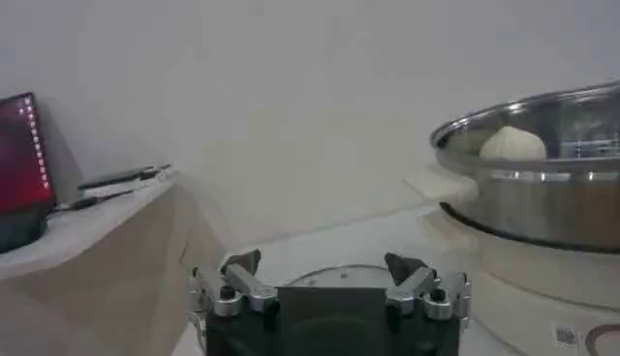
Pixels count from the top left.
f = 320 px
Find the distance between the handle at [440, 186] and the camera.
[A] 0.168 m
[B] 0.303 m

B

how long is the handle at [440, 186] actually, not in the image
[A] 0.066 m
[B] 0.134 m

A

